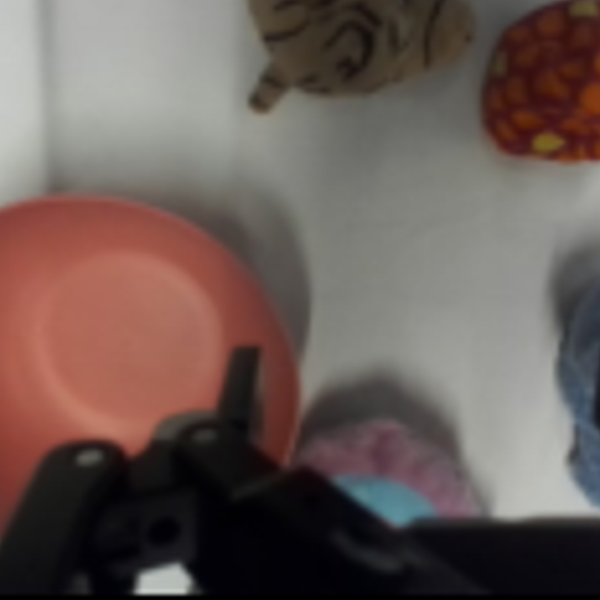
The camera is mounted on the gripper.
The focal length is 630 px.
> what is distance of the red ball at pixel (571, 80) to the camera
About 23.5 cm.
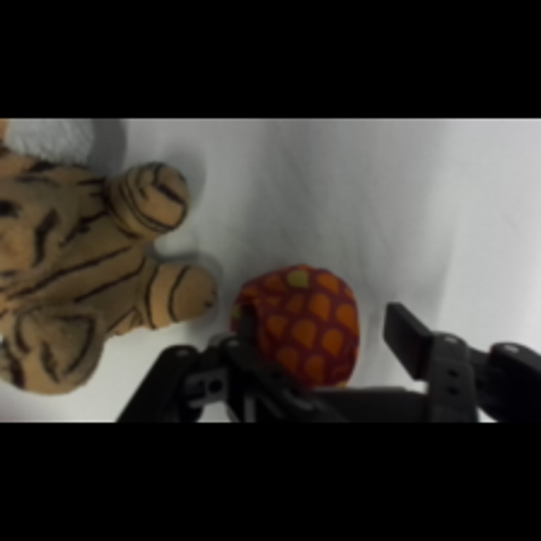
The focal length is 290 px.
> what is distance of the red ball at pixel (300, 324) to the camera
About 12.6 cm.
